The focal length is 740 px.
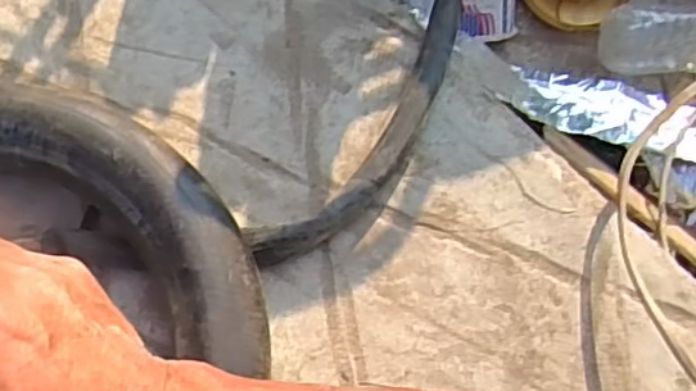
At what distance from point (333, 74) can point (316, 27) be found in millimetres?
46

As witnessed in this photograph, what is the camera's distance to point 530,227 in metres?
0.59

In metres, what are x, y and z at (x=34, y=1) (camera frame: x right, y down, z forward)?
(-0.286, -0.177, 0.648)

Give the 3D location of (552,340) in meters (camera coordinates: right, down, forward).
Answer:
(0.154, 0.110, 0.576)

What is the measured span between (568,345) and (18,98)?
457 millimetres

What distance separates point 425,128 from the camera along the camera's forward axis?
25.03 inches

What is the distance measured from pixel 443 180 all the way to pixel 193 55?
0.799 ft

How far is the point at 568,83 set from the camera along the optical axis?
0.77 meters

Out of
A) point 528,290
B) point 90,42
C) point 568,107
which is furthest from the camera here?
point 568,107

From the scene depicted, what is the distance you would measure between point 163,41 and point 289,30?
0.11 metres

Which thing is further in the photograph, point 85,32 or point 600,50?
point 600,50

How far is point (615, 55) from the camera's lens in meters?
0.78

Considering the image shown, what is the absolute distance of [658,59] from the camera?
0.79 m

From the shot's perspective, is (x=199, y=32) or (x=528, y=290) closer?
(x=528, y=290)

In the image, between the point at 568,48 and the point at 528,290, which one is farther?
the point at 568,48

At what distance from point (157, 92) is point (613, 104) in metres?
0.44

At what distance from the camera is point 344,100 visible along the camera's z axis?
0.64 metres

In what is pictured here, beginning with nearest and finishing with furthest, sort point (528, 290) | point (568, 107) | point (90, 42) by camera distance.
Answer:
point (528, 290) < point (90, 42) < point (568, 107)

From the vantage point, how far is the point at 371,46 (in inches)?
25.22

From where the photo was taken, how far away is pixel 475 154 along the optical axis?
62.1cm

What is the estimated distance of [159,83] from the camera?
0.64 m

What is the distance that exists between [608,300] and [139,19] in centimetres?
46.1

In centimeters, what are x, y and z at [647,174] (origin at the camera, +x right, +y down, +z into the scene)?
(29.2, -2.0, 75.3)
